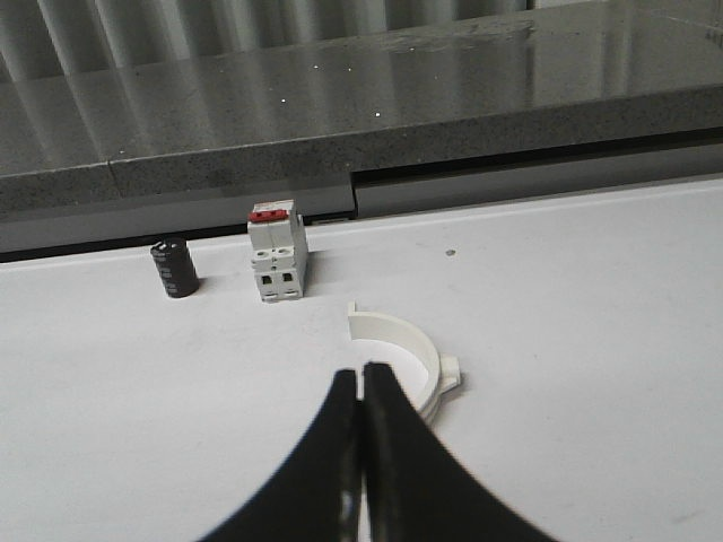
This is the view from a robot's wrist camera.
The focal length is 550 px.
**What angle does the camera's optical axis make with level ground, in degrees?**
~31 degrees

